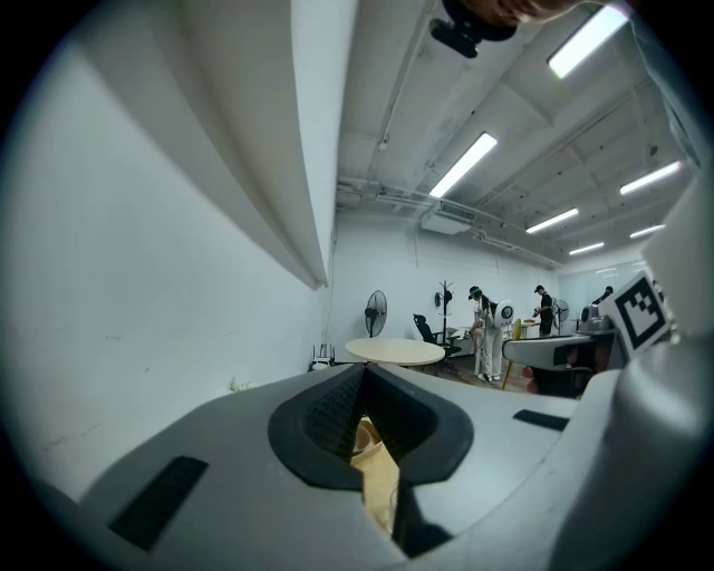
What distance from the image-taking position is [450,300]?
10.557 feet

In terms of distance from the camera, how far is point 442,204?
2.767m

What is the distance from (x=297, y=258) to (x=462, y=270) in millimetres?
3868

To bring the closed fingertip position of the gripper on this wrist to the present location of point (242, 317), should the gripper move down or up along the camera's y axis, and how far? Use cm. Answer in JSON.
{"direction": "down", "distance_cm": 4.5}

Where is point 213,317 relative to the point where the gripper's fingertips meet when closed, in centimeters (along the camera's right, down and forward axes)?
(-32.8, 2.1, 18.8)

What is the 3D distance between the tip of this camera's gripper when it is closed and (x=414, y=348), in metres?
1.708

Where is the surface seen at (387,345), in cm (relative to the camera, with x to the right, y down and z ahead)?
(30.4, 66.3, 173.5)

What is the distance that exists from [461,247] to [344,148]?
3423mm

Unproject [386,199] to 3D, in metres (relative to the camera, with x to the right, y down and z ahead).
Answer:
(0.500, -1.562, 2.893)

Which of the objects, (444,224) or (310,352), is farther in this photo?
(444,224)

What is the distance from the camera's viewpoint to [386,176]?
2.506 m

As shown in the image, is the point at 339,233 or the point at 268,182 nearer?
the point at 268,182

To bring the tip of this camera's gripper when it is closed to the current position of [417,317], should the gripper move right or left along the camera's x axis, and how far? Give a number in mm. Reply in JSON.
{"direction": "right", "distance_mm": 1023}

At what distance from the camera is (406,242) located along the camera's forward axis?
350.3 centimetres

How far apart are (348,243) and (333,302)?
120.7cm

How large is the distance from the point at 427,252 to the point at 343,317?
7.546ft

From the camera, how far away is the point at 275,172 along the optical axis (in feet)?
1.204

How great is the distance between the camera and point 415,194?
9.569ft

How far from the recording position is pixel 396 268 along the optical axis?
11.099 feet

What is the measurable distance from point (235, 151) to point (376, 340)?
2022 mm

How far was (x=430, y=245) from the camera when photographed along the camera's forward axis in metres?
3.590

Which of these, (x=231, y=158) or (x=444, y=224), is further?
(x=444, y=224)

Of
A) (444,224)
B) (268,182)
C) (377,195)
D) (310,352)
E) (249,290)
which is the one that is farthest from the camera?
(444,224)

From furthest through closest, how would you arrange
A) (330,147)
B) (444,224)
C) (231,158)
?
(444,224) > (330,147) > (231,158)

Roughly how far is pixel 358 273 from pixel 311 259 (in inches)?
79.58

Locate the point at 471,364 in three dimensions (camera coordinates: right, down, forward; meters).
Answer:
(2.351, 1.697, 2.963)

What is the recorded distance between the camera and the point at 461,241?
3.771 m
